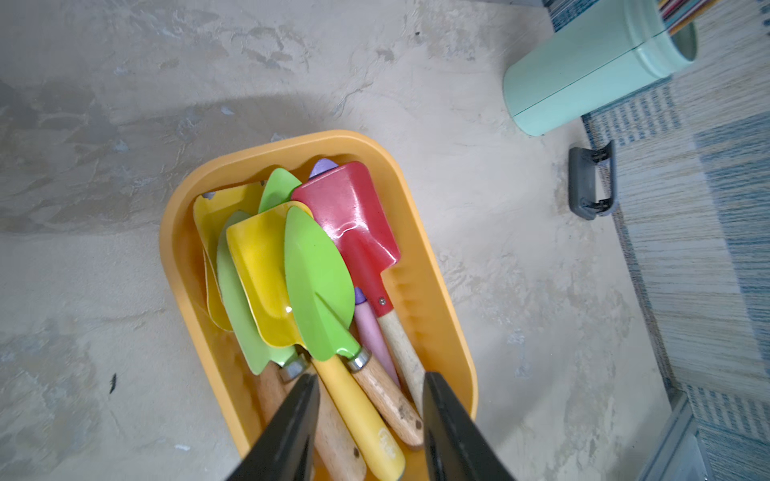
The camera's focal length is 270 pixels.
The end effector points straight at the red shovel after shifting 26 mm to the left and 19 mm up.
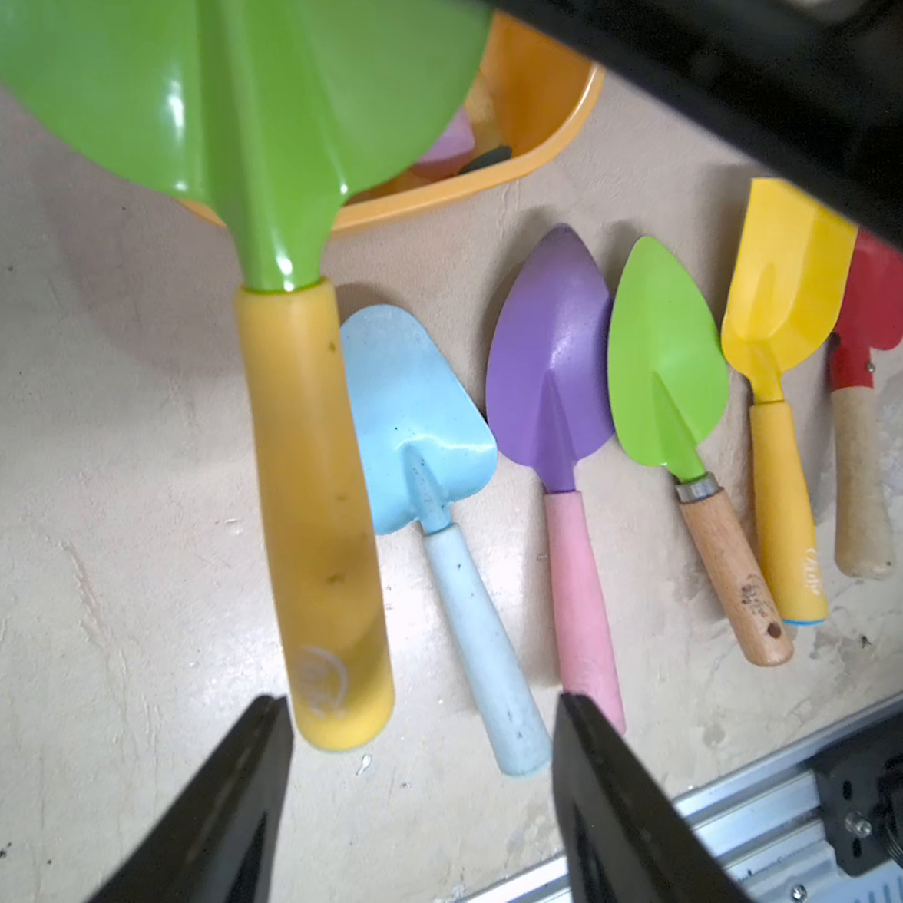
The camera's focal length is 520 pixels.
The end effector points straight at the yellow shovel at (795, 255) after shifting 178 mm to the right and 46 mm up.
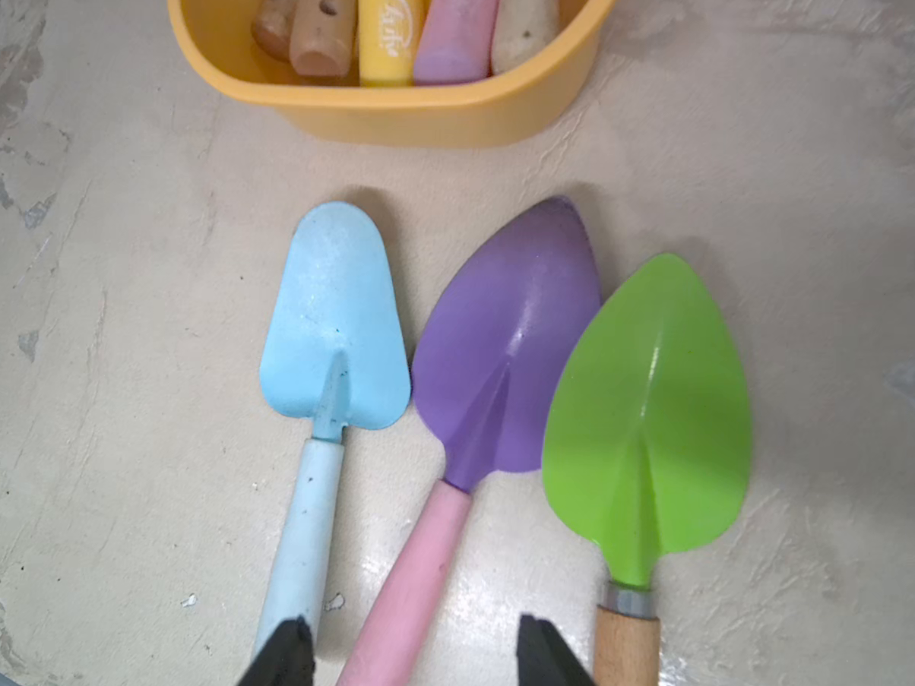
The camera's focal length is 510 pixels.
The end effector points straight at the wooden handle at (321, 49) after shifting 35 mm to the left and 100 mm up.
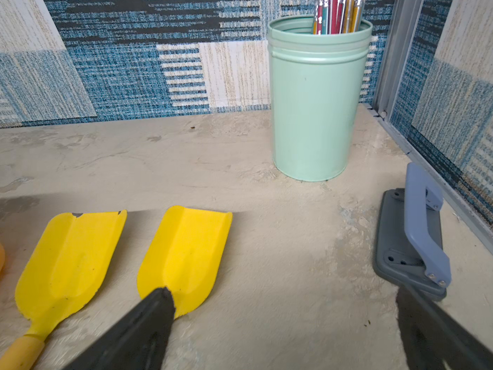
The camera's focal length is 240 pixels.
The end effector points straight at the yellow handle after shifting 175 mm to the left and 92 mm down.
